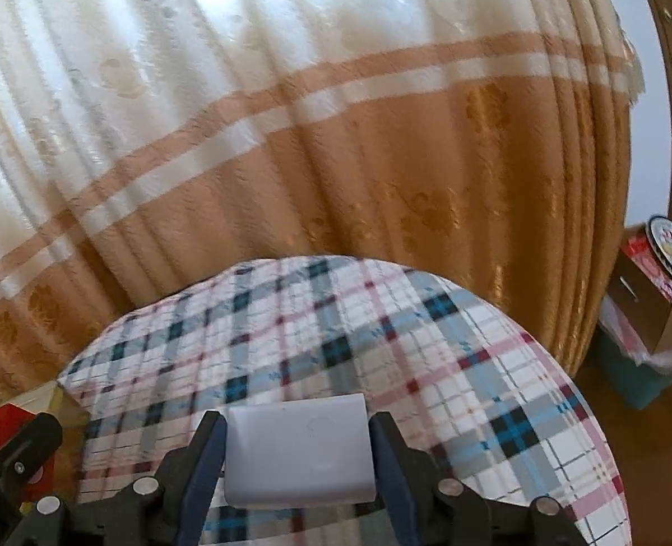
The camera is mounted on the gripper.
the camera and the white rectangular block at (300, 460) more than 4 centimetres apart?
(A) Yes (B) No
A
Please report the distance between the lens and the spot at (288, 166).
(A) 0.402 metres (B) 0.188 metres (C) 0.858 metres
A
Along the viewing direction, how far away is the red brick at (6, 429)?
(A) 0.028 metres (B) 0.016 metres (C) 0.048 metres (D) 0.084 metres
D
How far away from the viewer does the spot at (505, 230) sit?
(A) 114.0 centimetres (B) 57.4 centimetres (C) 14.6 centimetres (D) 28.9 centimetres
B
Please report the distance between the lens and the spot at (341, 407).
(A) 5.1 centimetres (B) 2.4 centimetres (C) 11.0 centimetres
C
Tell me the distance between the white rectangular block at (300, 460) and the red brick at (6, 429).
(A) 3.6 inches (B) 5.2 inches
B
